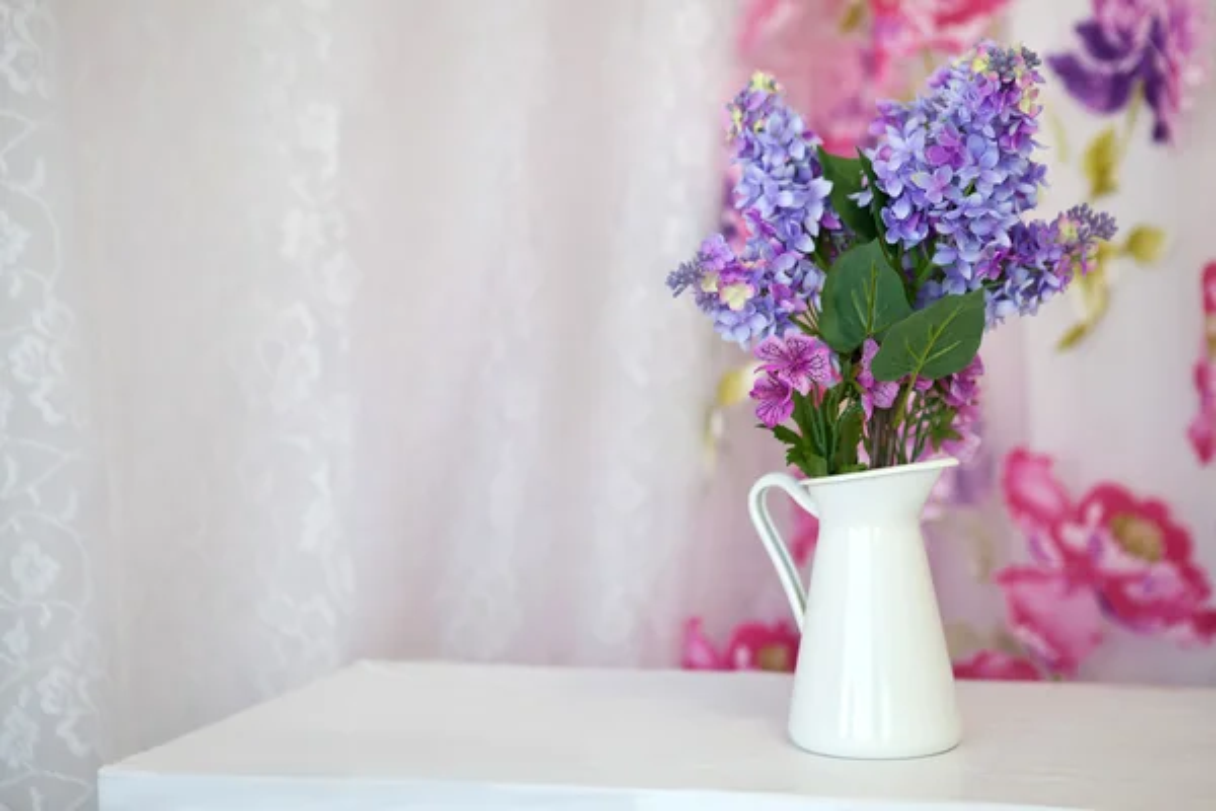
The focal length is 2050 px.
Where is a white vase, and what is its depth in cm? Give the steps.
Position in the image: (866, 617)
Edge pixels: (848, 475), (884, 757)
Span in pixels = √((884 - 848)² + (757 - 475)²) = 284 px
Real span ≈ 21.0 cm
Distance from the camera = focal length × real span / span in pixels = 2050 × 21.0 / 284 = 151.6 cm
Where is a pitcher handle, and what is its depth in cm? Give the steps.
Position in the image: (775, 538)
Edge pixels: (771, 473), (799, 629)
Span in pixels = √((799 - 771)² + (629 - 473)²) = 158 px
Real span ≈ 12.4 cm
Distance from the camera = focal length × real span / span in pixels = 2050 × 12.4 / 158 = 160.9 cm
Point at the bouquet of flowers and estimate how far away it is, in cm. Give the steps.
Position in the image: (886, 262)
Edge pixels: (773, 432), (1028, 51)
Span in pixels = √((1028 - 773)² + (432 - 51)²) = 458 px
Real span ≈ 34.0 cm
Distance from the camera = focal length × real span / span in pixels = 2050 × 34.0 / 458 = 152.2 cm
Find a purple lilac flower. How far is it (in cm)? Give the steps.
Position in the image: (767, 224)
Edge pixels: (744, 345), (775, 82)
Span in pixels = √((775 - 744)² + (345 - 82)²) = 265 px
Real span ≈ 19.8 cm
Distance from the camera = focal length × real span / span in pixels = 2050 × 19.8 / 265 = 153.2 cm
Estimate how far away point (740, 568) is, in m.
2.012
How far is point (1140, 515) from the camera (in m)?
1.904
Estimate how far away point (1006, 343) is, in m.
1.958
